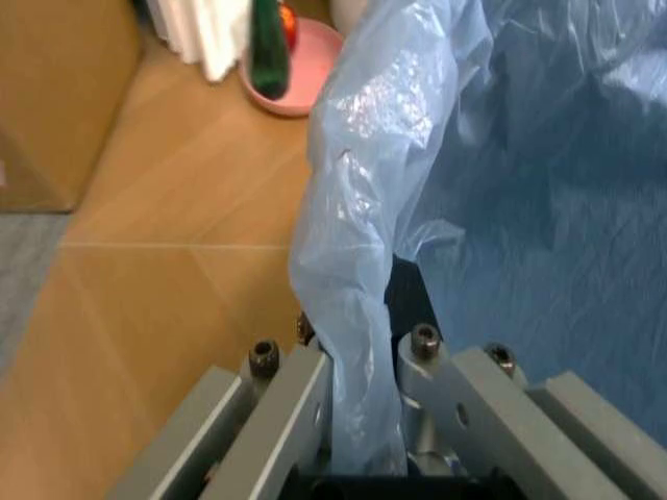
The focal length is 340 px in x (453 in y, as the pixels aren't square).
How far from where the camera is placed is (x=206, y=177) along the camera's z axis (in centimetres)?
55.2

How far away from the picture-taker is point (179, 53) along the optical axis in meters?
0.666

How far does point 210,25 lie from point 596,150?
0.596 m

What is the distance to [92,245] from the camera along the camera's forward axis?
492 mm

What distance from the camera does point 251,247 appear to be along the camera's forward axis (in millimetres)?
500

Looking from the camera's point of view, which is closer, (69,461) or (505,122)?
(505,122)

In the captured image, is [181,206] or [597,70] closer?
[597,70]

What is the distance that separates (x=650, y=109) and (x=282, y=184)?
1.496 ft

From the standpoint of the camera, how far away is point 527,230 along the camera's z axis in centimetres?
20.5

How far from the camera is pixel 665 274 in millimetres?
173

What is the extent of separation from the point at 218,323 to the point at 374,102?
405 millimetres

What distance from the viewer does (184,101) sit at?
627 millimetres

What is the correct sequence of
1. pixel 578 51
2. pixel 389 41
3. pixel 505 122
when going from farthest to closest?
pixel 505 122, pixel 578 51, pixel 389 41

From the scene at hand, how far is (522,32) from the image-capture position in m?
0.156

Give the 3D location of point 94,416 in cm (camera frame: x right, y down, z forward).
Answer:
(-28.0, 14.6, 39.5)

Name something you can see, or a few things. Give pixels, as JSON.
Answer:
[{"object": "crinkly light-blue bag", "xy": [360, 208]}]

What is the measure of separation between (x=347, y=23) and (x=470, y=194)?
0.579 metres

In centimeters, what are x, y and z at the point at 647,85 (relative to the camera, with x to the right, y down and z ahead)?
(14.4, -5.6, 15.3)
